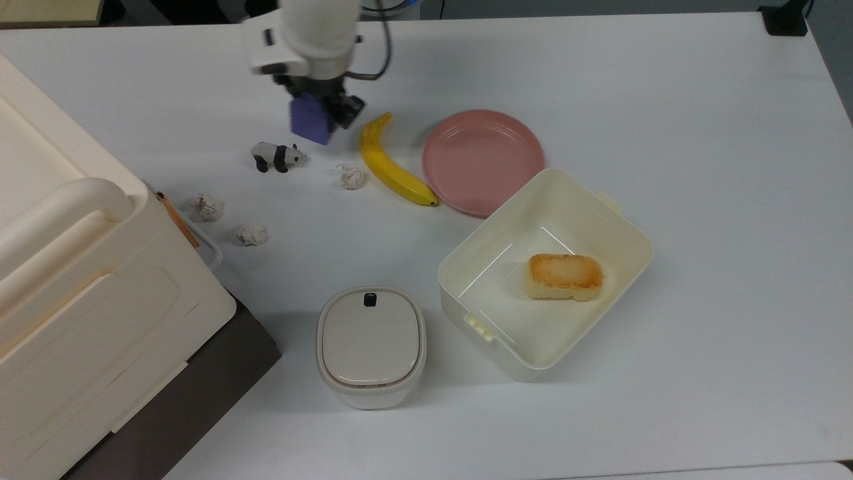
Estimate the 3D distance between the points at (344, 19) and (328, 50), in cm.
5.6
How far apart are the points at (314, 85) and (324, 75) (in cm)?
3.8
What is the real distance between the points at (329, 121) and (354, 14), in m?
0.257
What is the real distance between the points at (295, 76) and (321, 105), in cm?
7.8
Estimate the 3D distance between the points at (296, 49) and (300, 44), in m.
0.013
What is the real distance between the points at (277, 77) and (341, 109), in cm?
9.8
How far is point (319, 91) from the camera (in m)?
0.760
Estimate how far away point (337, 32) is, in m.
0.637
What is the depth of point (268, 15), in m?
0.695
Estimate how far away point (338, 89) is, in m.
0.780
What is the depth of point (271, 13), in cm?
69.4
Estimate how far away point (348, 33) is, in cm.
65.9
